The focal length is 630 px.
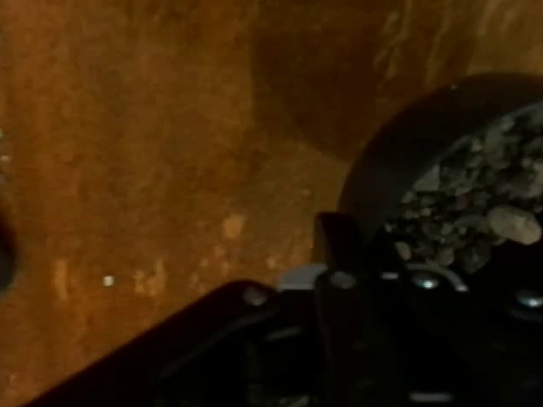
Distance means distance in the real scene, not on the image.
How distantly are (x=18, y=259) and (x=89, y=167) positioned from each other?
49 millimetres

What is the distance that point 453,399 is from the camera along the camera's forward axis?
0.329 ft

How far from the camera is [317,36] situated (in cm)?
19.8

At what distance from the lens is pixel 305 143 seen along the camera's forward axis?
0.723 feet

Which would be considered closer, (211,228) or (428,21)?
(428,21)

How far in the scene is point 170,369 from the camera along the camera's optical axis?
99 millimetres

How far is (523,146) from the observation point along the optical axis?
0.190 metres

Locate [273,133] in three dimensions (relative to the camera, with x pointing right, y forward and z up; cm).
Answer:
(0.1, 21.6, 2.4)

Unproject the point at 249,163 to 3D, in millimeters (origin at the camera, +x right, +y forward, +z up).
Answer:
(-8, 222, 14)

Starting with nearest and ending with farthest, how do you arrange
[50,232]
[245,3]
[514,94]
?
[514,94], [245,3], [50,232]

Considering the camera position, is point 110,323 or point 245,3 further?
point 110,323

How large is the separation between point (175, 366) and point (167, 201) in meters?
0.131

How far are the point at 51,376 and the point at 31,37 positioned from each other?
5.93 inches

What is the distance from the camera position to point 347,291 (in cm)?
12.5

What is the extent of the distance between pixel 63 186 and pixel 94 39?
55mm

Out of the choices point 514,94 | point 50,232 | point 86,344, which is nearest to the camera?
point 514,94

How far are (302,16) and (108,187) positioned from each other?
88 mm

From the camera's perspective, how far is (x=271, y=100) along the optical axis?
20.9 centimetres

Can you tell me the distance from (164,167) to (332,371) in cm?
13.7

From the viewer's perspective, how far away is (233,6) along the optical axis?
0.188 m

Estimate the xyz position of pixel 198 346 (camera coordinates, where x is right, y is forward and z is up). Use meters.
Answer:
(-0.012, 0.105, -0.024)

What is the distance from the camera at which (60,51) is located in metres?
0.188

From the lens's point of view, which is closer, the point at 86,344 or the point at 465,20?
the point at 465,20
